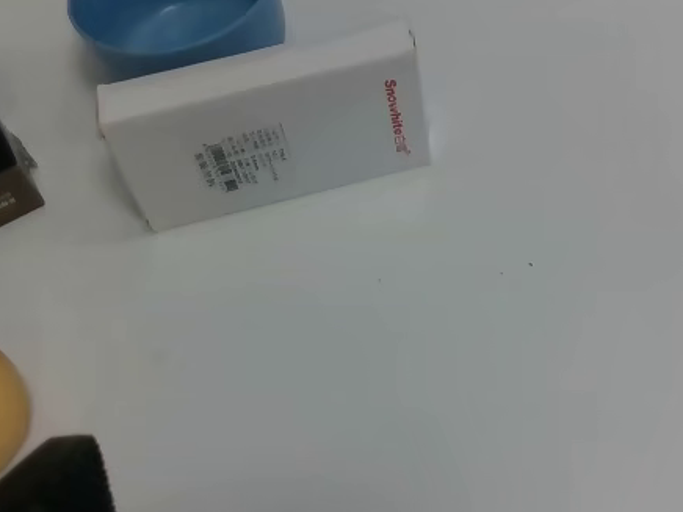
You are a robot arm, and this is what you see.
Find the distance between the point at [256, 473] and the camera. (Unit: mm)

419 millimeters

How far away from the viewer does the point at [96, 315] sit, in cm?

48.3 centimeters

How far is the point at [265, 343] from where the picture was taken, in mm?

459 millimeters

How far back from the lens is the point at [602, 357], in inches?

16.9 inches

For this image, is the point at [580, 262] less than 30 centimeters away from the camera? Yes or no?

no

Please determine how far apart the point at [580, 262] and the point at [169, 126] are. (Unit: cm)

20.8 centimeters

